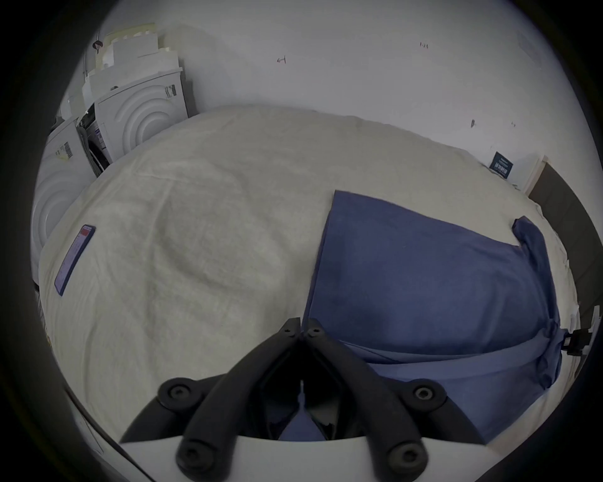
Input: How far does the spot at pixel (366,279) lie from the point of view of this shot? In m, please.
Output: approx. 0.155 metres
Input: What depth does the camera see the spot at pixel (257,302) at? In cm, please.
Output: approx. 14.3 centimetres
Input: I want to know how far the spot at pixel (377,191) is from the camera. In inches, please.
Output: approx. 9.5 inches
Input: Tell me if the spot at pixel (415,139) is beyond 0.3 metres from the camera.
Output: yes
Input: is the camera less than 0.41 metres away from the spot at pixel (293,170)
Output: yes
